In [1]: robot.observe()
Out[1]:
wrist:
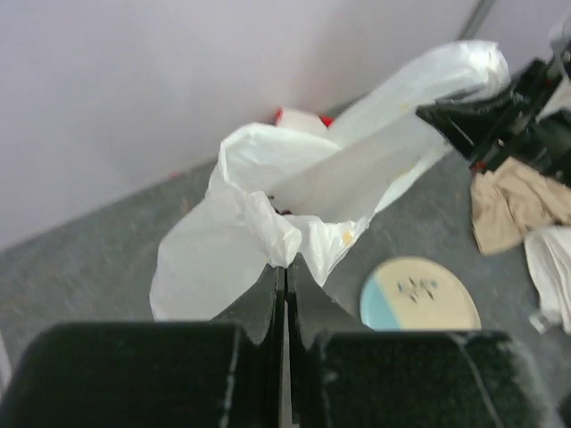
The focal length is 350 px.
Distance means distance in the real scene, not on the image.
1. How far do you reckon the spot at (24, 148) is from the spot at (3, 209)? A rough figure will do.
12 cm.
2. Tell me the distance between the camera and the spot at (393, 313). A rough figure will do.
59 cm.
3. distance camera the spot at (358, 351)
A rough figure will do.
3 cm.
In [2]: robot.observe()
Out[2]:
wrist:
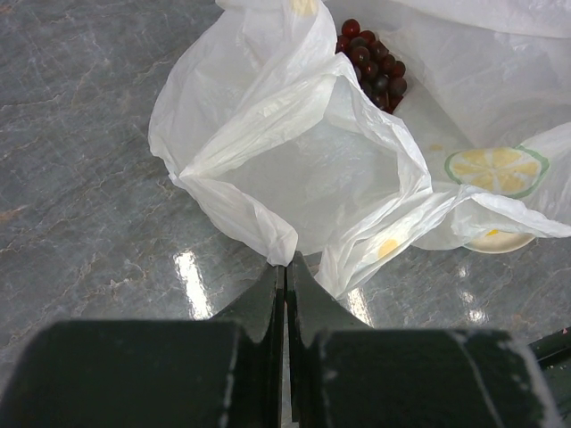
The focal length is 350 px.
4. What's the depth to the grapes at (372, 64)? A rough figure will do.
36 cm.
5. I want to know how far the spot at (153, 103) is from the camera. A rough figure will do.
37 cm.
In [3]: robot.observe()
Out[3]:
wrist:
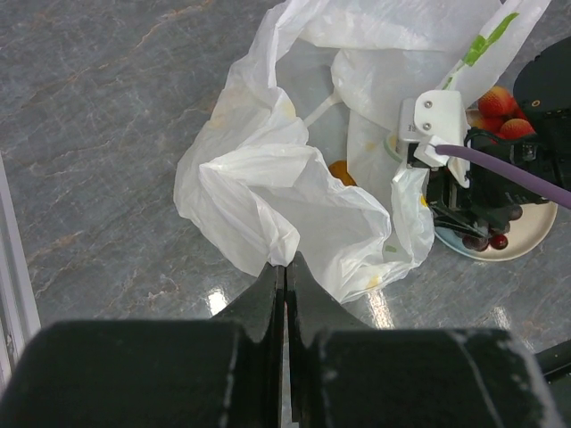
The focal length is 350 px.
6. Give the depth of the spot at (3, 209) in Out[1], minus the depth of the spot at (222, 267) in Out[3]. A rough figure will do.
11 cm.
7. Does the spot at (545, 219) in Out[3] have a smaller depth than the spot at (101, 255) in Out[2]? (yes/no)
No.
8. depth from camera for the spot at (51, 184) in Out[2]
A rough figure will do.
35 cm.
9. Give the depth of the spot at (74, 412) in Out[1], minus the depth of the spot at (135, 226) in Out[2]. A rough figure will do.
-33 cm.
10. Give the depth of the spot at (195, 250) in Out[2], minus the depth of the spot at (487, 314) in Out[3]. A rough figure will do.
-8 cm.
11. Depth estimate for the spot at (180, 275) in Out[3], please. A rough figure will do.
42 cm.
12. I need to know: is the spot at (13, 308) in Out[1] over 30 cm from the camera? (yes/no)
Yes.
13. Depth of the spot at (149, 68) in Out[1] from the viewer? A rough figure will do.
49 cm.
